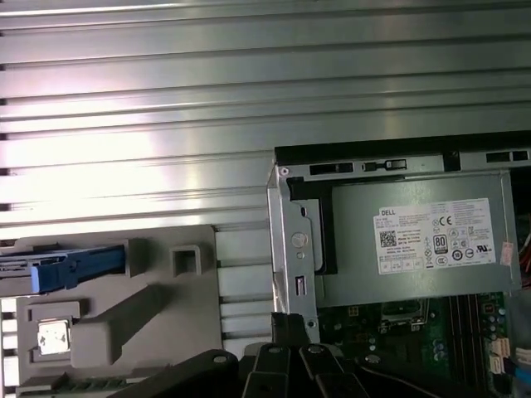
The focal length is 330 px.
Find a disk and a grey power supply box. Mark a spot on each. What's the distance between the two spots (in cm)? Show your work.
Disk: pixel (59, 269), depth ≈ 21.4 cm
Grey power supply box: pixel (415, 240), depth ≈ 21.0 cm
Difference in the image plane ≈ 23.3 cm
Depth difference = 21.4 - 21.0 = 0.4 cm
Distance = √(difference in the image plane² + depth difference²) = √(23.3² + 0.4²) = 23.3 cm
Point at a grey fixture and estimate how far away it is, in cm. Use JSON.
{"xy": [125, 324], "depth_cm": 24.9}
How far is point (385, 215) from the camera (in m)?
0.210
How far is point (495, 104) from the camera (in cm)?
37.8
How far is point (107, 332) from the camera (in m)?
0.215
